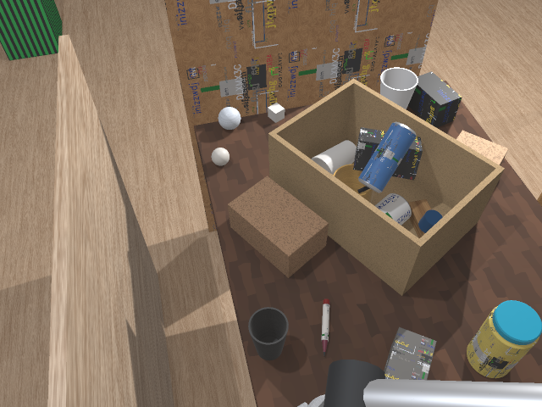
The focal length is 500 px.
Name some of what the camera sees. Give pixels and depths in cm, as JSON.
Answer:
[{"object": "jar", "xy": [504, 338], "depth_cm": 77.4}, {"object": "marker", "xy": [325, 324], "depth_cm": 92.8}, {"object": "box", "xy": [278, 225], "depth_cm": 98.8}]

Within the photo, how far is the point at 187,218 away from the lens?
195.3 centimetres

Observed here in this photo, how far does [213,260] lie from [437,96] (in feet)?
3.211

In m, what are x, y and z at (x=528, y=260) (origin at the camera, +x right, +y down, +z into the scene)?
(0.522, 0.116, 1.022)

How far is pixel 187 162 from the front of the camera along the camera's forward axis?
214.2 cm

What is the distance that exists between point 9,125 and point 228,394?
5.314ft

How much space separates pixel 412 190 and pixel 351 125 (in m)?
0.216

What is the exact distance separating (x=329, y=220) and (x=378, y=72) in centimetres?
68.0

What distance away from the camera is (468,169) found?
1.006 meters

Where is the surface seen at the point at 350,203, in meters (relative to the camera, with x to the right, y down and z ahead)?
(0.147, 0.001, 0.936)

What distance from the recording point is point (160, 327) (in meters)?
1.562

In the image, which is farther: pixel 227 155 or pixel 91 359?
pixel 227 155

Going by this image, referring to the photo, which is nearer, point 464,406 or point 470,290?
point 464,406

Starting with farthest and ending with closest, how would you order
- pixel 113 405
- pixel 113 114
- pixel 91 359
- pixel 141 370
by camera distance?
pixel 113 114
pixel 141 370
pixel 113 405
pixel 91 359

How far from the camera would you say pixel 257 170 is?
1190mm

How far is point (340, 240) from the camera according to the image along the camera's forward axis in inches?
41.00

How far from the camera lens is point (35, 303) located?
173.3 cm

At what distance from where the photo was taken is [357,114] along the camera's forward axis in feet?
3.843
